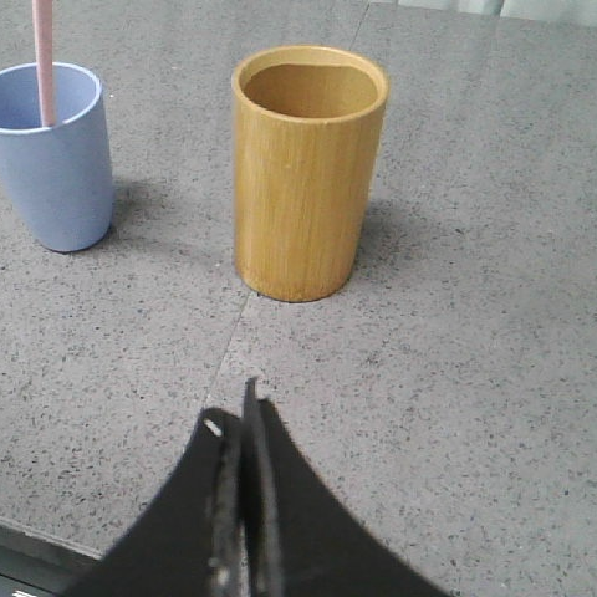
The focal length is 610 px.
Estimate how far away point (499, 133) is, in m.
0.512
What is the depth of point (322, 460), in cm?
31.7
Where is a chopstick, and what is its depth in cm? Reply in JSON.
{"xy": [42, 64], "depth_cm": 29.9}
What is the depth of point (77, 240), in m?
0.414
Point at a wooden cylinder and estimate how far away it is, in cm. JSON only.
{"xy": [309, 174], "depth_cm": 31.8}
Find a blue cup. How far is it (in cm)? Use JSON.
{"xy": [47, 154], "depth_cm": 35.1}
